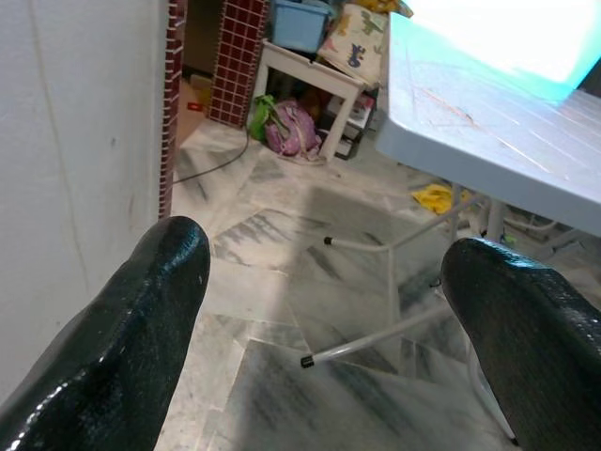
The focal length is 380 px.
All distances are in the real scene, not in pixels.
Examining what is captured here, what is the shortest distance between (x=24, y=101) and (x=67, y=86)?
0.08 meters

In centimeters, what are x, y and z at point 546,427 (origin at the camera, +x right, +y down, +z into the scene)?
(4.2, 3.5, 6.6)

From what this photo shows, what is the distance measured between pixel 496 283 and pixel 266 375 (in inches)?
36.15

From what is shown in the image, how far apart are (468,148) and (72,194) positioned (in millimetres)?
576

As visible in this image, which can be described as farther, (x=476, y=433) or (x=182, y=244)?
(x=476, y=433)

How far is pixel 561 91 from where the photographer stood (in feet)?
2.83

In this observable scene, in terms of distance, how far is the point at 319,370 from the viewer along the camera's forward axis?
3.187 feet

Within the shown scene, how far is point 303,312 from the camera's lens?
108.9 centimetres

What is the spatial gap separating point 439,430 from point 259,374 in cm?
46.9

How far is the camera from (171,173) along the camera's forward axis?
36.56 inches

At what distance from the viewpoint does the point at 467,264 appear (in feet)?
0.31

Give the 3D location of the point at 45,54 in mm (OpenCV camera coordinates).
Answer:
(-316, -212, 463)

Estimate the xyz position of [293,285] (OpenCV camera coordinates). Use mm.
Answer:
(-29, 173, 1152)

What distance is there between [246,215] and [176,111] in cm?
52.8

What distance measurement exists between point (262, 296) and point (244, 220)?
0.31m

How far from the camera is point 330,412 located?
0.90 m

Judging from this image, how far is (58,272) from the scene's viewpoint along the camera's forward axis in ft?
2.05

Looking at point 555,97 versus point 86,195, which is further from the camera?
point 555,97

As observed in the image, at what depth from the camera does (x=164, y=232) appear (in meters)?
0.09

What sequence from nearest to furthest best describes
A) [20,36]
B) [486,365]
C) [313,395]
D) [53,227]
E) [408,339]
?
[486,365] < [20,36] < [53,227] < [313,395] < [408,339]

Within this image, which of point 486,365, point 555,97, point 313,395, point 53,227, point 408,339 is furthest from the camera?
point 408,339

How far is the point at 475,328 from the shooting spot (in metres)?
0.09
